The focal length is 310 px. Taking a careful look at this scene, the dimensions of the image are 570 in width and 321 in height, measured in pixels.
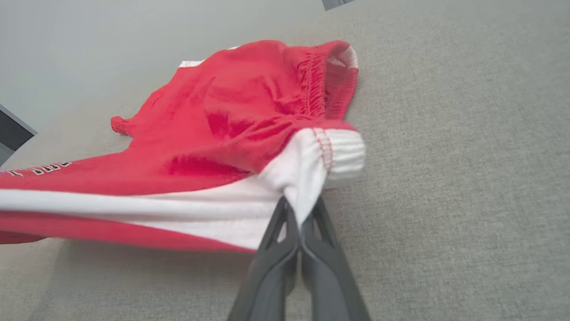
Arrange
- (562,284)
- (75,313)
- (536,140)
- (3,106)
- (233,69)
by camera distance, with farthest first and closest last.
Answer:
(3,106) → (233,69) → (75,313) → (536,140) → (562,284)

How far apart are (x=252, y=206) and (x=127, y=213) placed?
5.6 centimetres

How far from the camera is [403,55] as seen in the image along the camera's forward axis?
23.9cm

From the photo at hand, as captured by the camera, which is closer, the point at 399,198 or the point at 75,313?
the point at 399,198

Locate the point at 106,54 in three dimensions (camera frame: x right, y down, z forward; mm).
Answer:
(-430, -255, 734)

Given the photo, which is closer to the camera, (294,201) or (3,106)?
(294,201)

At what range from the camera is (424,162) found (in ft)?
0.550

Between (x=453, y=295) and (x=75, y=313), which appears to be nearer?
(x=453, y=295)

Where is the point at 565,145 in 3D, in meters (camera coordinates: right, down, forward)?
(0.137, -0.007, 0.142)

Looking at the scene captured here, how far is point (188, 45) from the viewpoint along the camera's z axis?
708mm

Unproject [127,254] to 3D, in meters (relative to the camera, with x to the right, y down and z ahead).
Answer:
(-0.113, 0.067, 0.224)

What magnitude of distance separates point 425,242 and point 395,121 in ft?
0.270

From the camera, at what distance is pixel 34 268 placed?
0.869ft

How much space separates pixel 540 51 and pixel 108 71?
0.856 meters

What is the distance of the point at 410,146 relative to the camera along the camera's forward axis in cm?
17.8

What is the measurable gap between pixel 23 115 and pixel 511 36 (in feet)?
3.777

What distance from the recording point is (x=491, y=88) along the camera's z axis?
0.183 m

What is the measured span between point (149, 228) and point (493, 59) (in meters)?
0.229

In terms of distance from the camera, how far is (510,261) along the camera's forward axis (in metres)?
0.124

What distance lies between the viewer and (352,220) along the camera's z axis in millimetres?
165

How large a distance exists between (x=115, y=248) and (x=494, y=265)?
241 millimetres

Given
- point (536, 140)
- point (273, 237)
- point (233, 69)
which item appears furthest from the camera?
point (233, 69)

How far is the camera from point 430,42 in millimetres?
238
